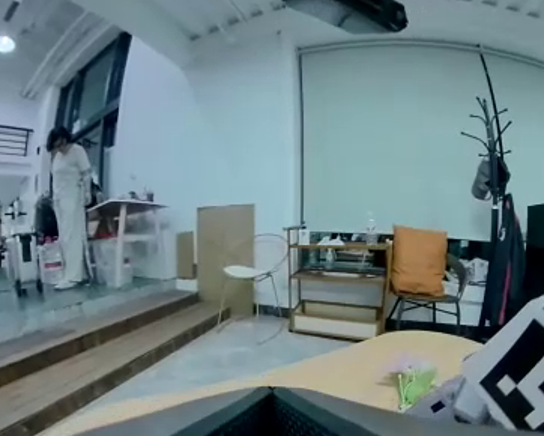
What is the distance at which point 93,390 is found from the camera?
66.5cm

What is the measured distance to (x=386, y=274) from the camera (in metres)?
1.326

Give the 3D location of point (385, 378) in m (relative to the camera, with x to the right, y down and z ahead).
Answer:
(0.225, 0.297, 0.337)

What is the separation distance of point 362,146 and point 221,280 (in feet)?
5.655

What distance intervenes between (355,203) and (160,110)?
2.384 metres

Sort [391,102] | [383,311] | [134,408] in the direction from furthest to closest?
[391,102]
[383,311]
[134,408]

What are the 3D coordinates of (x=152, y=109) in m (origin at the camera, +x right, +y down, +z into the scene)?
(-1.408, -1.374, 2.568)

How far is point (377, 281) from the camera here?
1340 millimetres

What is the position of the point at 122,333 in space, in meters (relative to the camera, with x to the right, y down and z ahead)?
(-0.985, 0.695, 1.177)

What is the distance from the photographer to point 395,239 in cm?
150.9

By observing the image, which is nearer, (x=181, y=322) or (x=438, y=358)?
(x=438, y=358)

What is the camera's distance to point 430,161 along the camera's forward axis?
170.1cm

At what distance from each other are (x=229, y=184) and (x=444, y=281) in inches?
80.83

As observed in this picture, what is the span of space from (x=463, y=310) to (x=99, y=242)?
323.5 cm

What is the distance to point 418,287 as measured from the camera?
1.253 meters

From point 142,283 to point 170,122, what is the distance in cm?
175.9

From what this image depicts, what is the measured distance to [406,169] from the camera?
1.769m

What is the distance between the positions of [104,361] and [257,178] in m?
1.745

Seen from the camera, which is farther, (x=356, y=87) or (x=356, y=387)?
(x=356, y=87)

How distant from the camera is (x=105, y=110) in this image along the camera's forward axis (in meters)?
3.334

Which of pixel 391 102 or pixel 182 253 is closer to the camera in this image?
pixel 391 102

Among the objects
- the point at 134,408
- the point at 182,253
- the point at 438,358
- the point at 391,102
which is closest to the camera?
the point at 134,408

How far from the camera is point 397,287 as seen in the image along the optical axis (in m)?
1.301
